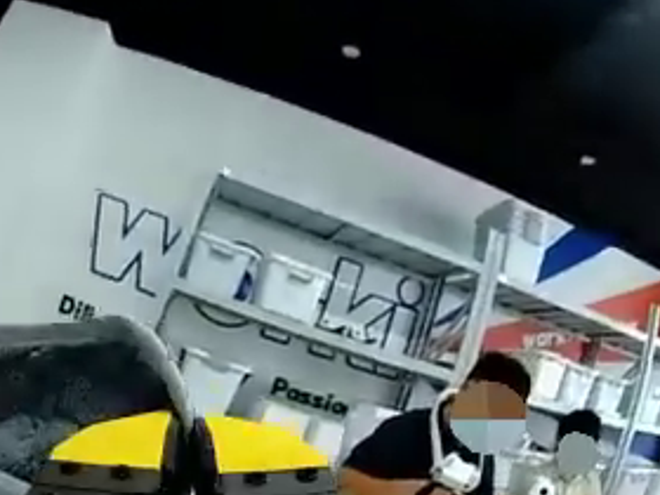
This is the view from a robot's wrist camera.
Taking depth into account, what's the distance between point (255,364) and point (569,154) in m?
around 2.32 m

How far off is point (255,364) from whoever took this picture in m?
around 2.72 m

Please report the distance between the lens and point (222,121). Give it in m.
around 2.88 m

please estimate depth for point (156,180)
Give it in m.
around 2.71 m

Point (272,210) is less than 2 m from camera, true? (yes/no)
no

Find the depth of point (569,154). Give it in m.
around 2.94 m

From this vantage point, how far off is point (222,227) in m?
around 2.75 m

